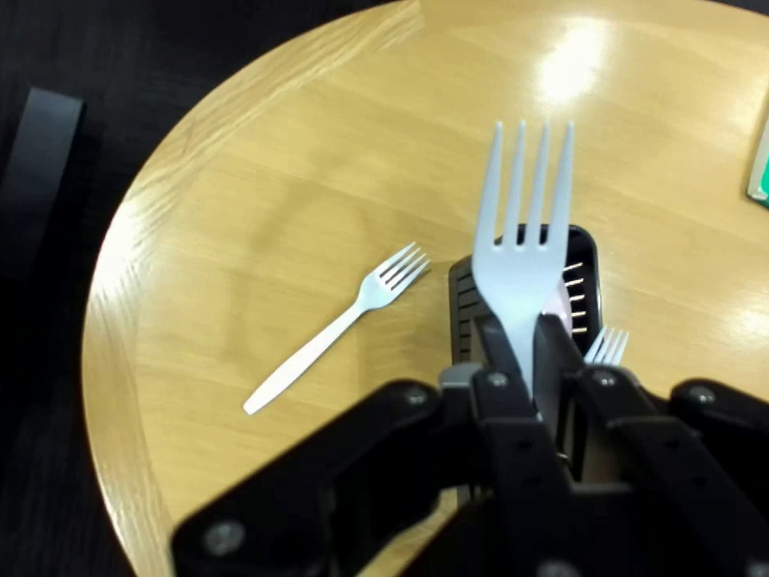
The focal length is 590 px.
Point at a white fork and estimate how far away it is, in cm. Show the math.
Location: (383, 285)
Edge pixels: (244, 411), (420, 250)
Apparent size = √((420 − 244)² + (411 − 250)²) = 239 px
Physical size ≈ 17.3 cm
Depth = focal length × physical size ÷ apparent size = 590 × 17.3 ÷ 239 = 42.7 cm
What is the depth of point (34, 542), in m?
0.81
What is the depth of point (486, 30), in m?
0.50
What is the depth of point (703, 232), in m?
0.54
